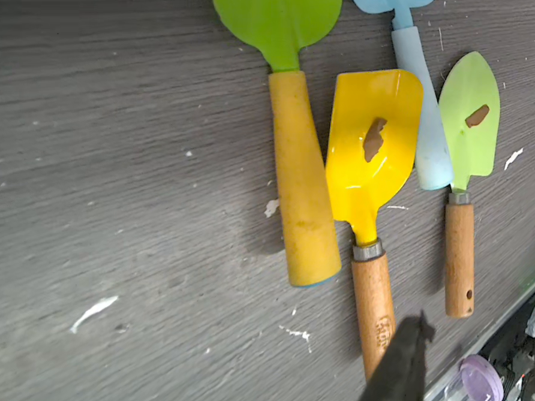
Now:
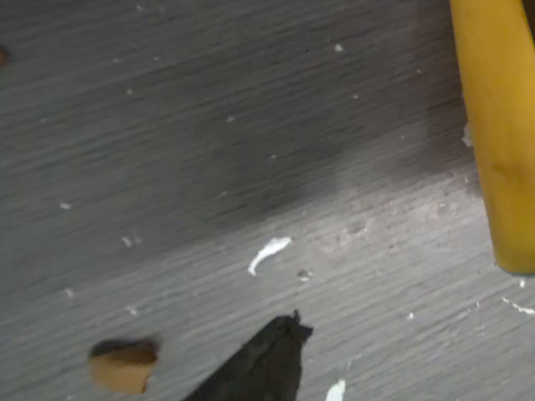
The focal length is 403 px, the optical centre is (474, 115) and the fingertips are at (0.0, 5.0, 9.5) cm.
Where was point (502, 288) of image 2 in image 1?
[279, 318]
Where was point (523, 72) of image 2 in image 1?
[317, 172]
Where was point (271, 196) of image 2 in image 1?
[109, 263]
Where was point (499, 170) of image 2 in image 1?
[301, 225]
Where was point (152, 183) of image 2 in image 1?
out of view
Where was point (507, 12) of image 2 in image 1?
[311, 141]
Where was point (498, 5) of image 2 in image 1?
[306, 138]
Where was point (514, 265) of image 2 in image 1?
[303, 281]
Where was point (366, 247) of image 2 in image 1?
[181, 297]
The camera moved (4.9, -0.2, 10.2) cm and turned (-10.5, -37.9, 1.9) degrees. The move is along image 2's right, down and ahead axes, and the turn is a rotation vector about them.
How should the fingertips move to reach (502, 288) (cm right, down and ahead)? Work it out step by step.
Same point in image 1: (279, 318)
Lens distortion: small
With the camera's turn undone = (279, 318) rotated by (10.5, 37.9, -1.9) degrees = (569, 221)
Parallax in x = 569 - 502 = 67 px
Pixels from centre = 569 - 474 = 95 px
Depth = (focal length × move right - pixels from centre × move ahead) / parallax = (403 × 4.9 - 95 × 10.2) / 67 = (1974.7 - 969) / 67 = 1005.7 / 67 = 15.0 cm
Right of the camera ≈ 1.0 cm
Down from the camera ≈ 6.0 cm
From the fingertips = (right, down, depth) - fingertips = (1.0, 6.0, 15.0) - (0.0, 5.0, 9.5) = (1.0, 1.0, 5.5) cm
If I closed now, would that point be between the fingertips? no
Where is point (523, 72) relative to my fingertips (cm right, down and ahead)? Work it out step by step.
Same point in image 1: (317, 172)
Lens distortion: small
With the camera's turn undone = (317, 172) rotated by (10.5, 37.9, -1.9) degrees = (596, 95)
Parallax in x = 596 - 523 = 73 px
Pixels from centre = 596 - 474 = 122 px
Depth = (focal length × move right - pixels from centre × move ahead) / parallax = (403 × 4.9 - 122 × 10.2) / 73 = (1974.7 - 1244.4) / 73 = 730.3 / 73 = 10.0 cm
Right of the camera = (x - centre x) × depth / focal length = (523 - 474) × 10.0 / 403 = 1.2 cm
Down from the camera = (y - centre y) × depth / focal length = (72 - 115) × 10.0 / 403 = -1.1 cm
From the fingertips = (right, down, depth) - fingertips = (1.2, -1.1, 10.0) - (0.0, 5.0, 9.5) = (1.2, -6.1, 0.5) cm
If I closed now, would that point be between the fingertips? no
